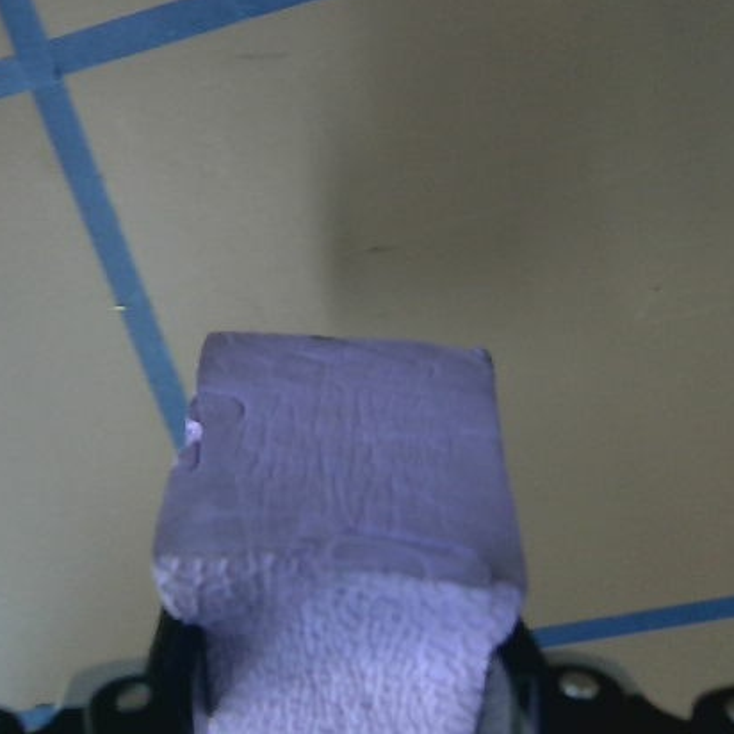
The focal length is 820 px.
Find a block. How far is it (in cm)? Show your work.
Position in the image: (344, 530)
Endpoints: (155, 532), (519, 532)
Span in pixels = 519 − 155 = 364 px
True span ≈ 5.6 cm
Depth = focal length × true span / span in pixels = 820 × 5.6 / 364 = 12.6 cm
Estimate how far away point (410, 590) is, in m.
0.120
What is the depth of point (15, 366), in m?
0.253
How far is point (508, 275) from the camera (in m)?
0.233
